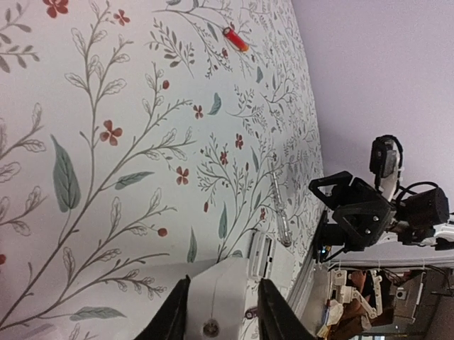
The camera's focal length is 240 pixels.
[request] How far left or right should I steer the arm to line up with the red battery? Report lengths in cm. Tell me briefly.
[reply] Maybe 0.4 cm to the right.
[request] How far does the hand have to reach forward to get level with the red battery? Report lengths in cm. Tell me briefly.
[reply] Approx. 20.8 cm.
